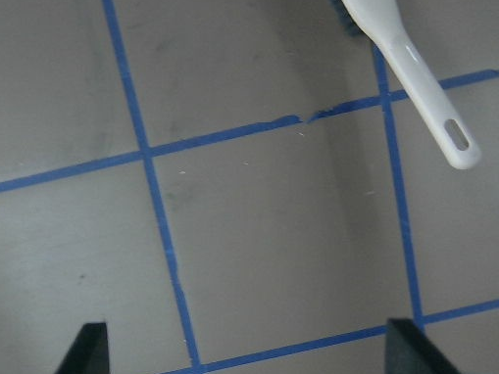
TCP lateral offset to the brush handle at (451, 134) - right: 0.18m
wrist cam up-down from the gripper axis to the brush handle at (451, 134) - up: 0.06m
depth at the brush handle at (451, 134) - 0.37m
